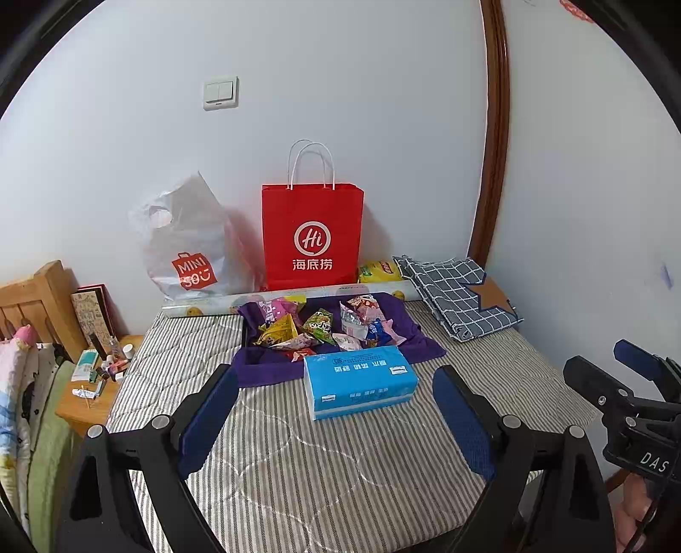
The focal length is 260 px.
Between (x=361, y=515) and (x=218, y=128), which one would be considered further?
(x=218, y=128)

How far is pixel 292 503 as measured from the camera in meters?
0.23

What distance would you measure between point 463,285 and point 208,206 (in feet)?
2.22

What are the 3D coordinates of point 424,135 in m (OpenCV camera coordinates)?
(0.250, -0.448, 0.605)

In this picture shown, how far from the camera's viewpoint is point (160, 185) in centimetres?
52.5

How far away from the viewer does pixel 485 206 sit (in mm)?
716

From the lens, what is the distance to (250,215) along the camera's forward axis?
0.63 metres

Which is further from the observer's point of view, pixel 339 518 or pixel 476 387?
pixel 476 387

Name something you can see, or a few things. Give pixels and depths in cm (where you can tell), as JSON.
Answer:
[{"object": "striped mattress", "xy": [298, 460], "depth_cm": 28.4}, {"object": "cluttered wooden nightstand", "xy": [85, 409]}, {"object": "long roll", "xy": [204, 306], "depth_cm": 53.9}, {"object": "red paper bag", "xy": [313, 234], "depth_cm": 58.8}, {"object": "purple cloth", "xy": [409, 336], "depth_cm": 49.2}, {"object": "white plastic bag", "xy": [187, 247], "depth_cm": 48.6}]

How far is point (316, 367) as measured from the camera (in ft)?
1.19

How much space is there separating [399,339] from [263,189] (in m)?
0.42

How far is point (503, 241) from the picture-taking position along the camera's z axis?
0.70 m

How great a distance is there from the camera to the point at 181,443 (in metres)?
0.06

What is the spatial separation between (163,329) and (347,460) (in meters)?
0.47

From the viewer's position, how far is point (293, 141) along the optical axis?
55.8 cm

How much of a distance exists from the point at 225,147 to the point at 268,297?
389 mm

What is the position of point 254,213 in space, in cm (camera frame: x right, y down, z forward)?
(-20.9, -21.0, 63.3)

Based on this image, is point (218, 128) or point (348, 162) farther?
point (348, 162)
